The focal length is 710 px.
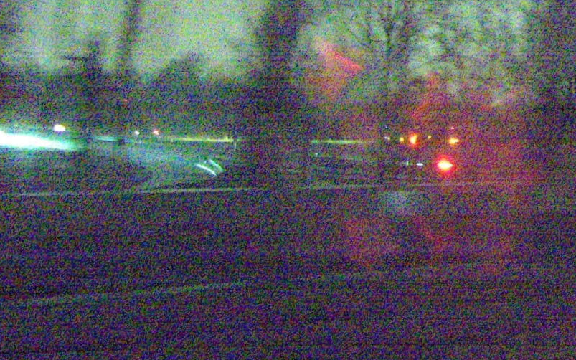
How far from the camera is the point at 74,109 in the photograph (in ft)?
47.5

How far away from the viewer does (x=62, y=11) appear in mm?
17371

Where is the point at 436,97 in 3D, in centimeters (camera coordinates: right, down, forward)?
(568, -302, 2653)

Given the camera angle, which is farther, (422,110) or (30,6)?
(422,110)

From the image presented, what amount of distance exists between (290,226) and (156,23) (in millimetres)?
5128

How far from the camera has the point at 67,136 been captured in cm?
1437

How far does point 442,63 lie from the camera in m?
26.5

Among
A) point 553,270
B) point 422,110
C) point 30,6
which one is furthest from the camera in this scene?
point 422,110

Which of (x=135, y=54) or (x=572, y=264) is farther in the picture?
(x=572, y=264)

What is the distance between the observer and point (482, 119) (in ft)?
115

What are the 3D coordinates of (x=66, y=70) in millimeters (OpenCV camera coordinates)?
(-4951, -2447, 17434)

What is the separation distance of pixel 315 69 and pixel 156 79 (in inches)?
142

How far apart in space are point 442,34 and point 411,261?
13011mm

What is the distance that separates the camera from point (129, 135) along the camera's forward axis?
901cm

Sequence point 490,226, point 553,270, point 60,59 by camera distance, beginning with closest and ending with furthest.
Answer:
point 490,226, point 553,270, point 60,59

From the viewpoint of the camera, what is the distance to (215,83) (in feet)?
96.2

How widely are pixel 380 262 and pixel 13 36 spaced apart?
947 cm

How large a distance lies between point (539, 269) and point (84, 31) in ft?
32.0

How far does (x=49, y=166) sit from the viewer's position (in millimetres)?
16980

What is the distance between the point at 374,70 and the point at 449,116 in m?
16.3

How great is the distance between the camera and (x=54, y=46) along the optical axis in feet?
56.7

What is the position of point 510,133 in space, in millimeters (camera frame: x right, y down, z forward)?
(3748, -744, 11511)

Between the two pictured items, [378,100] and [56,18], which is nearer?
[56,18]
